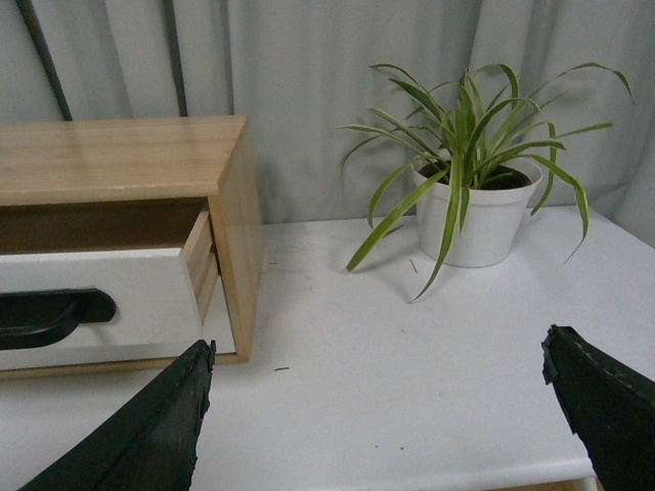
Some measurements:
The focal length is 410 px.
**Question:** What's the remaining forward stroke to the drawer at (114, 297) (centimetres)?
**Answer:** approximately 15.3 cm

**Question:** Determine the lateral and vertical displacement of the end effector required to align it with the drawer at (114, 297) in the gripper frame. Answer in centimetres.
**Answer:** left: 15.8 cm, down: 10.1 cm

